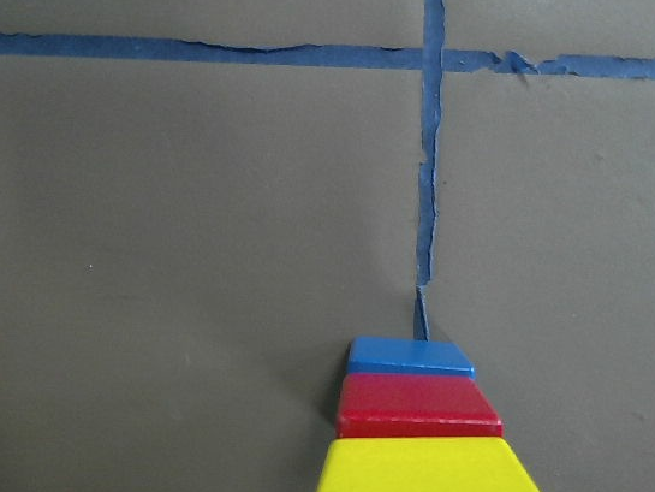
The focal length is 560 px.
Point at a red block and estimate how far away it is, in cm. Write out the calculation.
Pixel: (380, 405)
Endpoints: (340, 405), (489, 405)
Size in the image = 489 - 340 = 149 px
True size ≈ 4.9 cm
Distance = focal length × true size / size in the image = 560 × 4.9 / 149 = 18.4 cm
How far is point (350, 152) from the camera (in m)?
0.262
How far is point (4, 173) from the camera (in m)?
0.257
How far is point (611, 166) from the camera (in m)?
0.266
